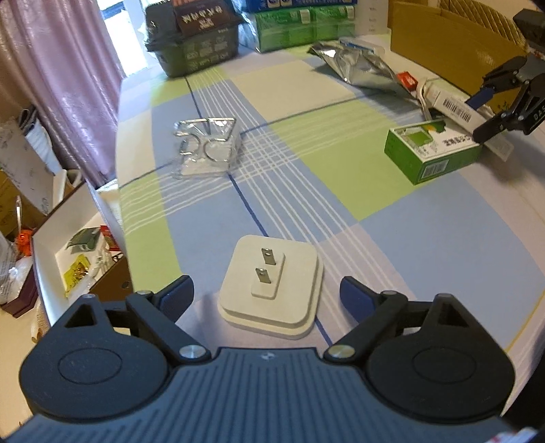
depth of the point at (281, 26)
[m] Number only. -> 0.41
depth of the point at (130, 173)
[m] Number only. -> 0.26
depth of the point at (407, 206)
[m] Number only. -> 0.18
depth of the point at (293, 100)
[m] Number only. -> 0.30
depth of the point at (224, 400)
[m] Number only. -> 0.04
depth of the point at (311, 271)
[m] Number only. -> 0.14
